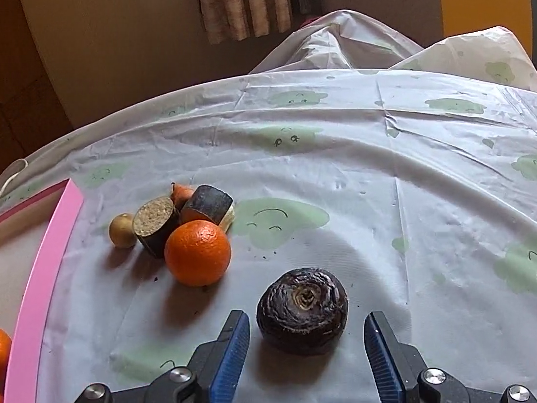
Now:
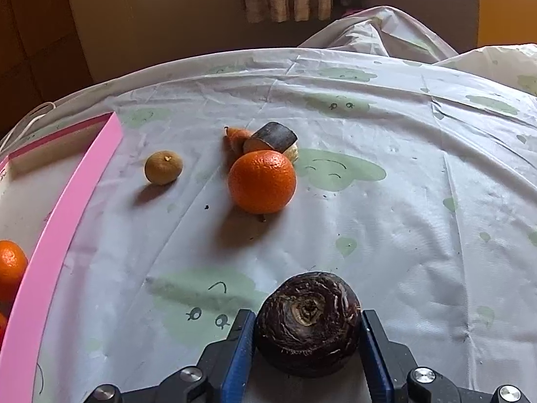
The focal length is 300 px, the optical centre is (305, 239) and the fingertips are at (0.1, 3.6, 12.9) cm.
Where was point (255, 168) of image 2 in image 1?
[183, 245]
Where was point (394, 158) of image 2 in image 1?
[340, 196]
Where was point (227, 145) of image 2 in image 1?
[174, 205]
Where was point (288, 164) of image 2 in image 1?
[217, 235]
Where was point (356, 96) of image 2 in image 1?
[303, 125]
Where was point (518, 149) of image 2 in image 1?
[483, 157]
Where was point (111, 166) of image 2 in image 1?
[74, 234]
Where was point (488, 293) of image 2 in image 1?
[439, 347]
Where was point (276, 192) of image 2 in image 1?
[208, 266]
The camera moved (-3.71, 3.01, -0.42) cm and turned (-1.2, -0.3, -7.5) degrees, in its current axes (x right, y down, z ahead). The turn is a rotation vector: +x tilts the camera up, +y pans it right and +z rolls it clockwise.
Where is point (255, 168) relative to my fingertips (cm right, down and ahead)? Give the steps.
Match in image 1: (183, 245)
Lens distortion: too large to triangulate
Estimated depth ≈ 15.9 cm
Right of the camera = (x - centre x) * depth / focal length = (255 - 305) * 15.9 / 300 = -2.6 cm
Down from the camera = (y - centre y) * depth / focal length = (168 - 239) * 15.9 / 300 = -3.8 cm
From the fingertips = (right, down, depth) - fingertips = (-2.6, -3.8, 15.9) - (0.1, 3.6, 12.9) = (-2.7, -7.4, 3.0) cm
Between the fingers? no
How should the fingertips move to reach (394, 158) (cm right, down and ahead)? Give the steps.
Match in image 1: (340, 196)
Lens distortion: too large to triangulate
Estimated depth ≈ 21.0 cm
Right of the camera ≈ 6.6 cm
Down from the camera ≈ -6.0 cm
From the fingertips = (right, down, depth) - fingertips = (6.6, -6.0, 21.0) - (0.1, 3.6, 12.9) = (6.5, -9.6, 8.1) cm
Between the fingers? no
